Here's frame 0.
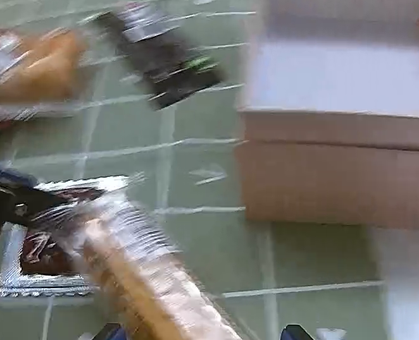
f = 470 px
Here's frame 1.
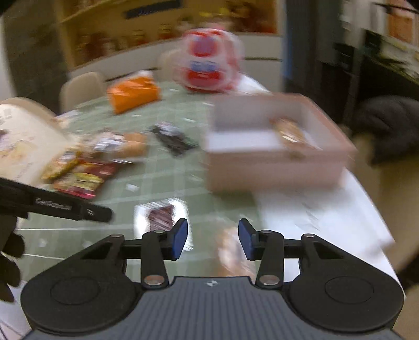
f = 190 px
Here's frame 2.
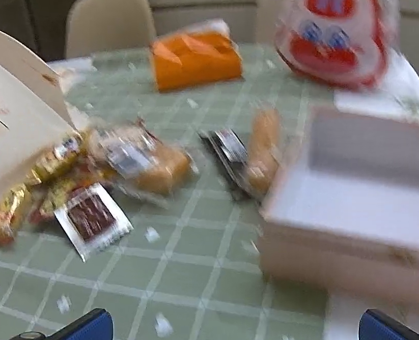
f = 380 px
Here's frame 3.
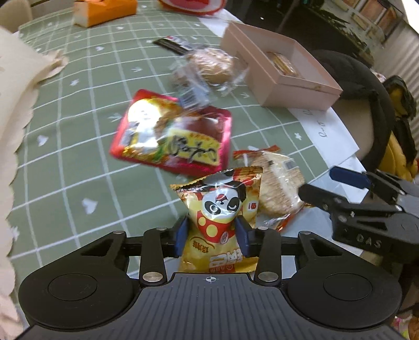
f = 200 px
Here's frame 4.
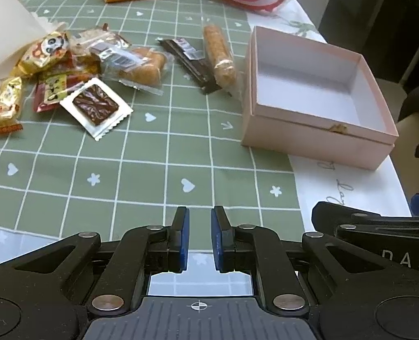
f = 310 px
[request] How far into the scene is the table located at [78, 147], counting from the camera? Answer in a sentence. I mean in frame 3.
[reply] The table located at [78, 147] appears at a camera distance of 180 millimetres.
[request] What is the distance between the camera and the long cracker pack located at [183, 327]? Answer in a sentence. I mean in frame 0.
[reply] The scene depth at the long cracker pack located at [183, 327] is 134 millimetres.
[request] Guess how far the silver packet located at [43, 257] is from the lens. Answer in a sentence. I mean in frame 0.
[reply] The range from the camera to the silver packet located at [43, 257] is 220 millimetres.
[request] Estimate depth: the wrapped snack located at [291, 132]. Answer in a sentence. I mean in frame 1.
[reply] From the lens, the wrapped snack located at [291, 132] is about 326 millimetres away.
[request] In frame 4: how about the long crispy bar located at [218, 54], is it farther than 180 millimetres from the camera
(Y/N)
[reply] Y.
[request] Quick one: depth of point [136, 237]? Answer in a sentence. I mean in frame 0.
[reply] Point [136, 237] sits 165 millimetres from the camera.
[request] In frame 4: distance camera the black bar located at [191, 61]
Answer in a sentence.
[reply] Relative to the camera, the black bar located at [191, 61] sits at a depth of 448 millimetres.
